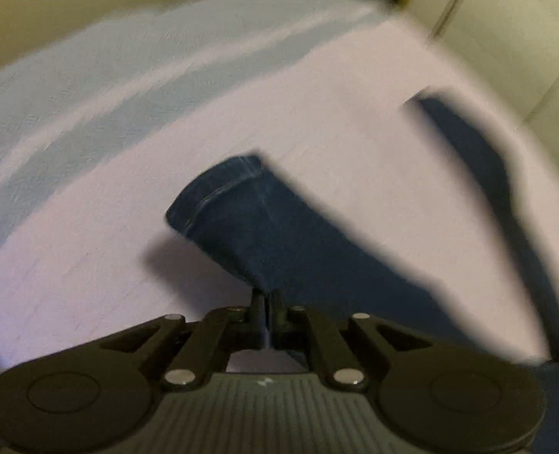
Weighing the spot at pixel (104, 257) against the spot at pixel (429, 262) for camera distance, the nearer is the spot at pixel (104, 257).
Between the spot at pixel (66, 300) and the spot at pixel (62, 163), the more distant from the lens is the spot at pixel (62, 163).
The spot at pixel (99, 206) lies at roughly 0.241 m from the camera.
Checking the spot at pixel (459, 271) against the spot at pixel (112, 151), the one with less depth is the spot at pixel (112, 151).
The distance separating the spot at pixel (429, 262) and the spot at pixel (104, 257) is roughly 0.374 m.
